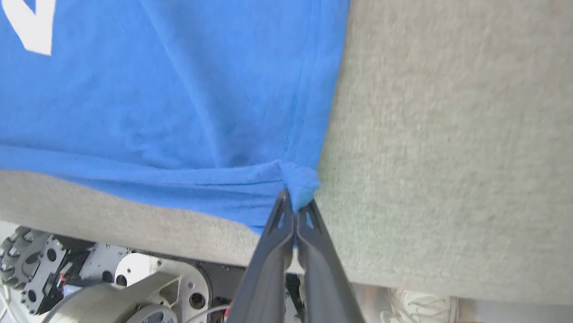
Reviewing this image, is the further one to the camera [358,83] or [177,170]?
[177,170]

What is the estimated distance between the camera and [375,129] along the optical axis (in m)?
0.116

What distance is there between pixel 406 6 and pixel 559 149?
0.094m

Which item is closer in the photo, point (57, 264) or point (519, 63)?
point (519, 63)

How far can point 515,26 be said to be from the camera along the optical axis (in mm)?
97

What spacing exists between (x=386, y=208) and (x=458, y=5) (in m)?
0.097

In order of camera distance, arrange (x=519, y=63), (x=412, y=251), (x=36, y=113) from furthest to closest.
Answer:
(x=36, y=113) > (x=412, y=251) > (x=519, y=63)

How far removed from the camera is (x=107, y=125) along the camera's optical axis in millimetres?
143

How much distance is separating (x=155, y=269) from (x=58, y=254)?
17.4 cm

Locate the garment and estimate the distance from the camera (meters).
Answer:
(153, 97), 0.136 meters

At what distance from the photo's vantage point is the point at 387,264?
134 millimetres

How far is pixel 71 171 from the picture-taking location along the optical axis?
5.77 inches

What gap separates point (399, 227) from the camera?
0.125 meters

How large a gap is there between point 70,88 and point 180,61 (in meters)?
0.076

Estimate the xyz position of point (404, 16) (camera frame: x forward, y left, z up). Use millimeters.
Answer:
(105, -52, 65)

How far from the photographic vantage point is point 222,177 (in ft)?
0.420

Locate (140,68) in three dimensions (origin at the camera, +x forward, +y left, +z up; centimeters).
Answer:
(13.4, 7.9, 5.0)

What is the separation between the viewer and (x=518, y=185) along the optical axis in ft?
0.345
